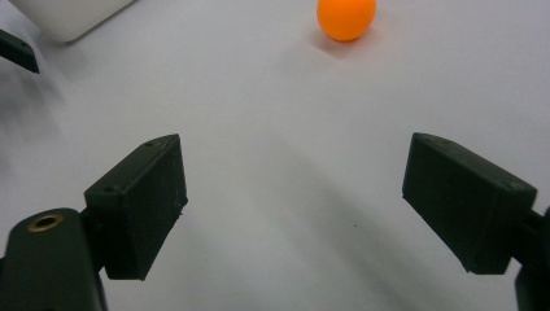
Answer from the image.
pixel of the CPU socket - No CPU socket in view.
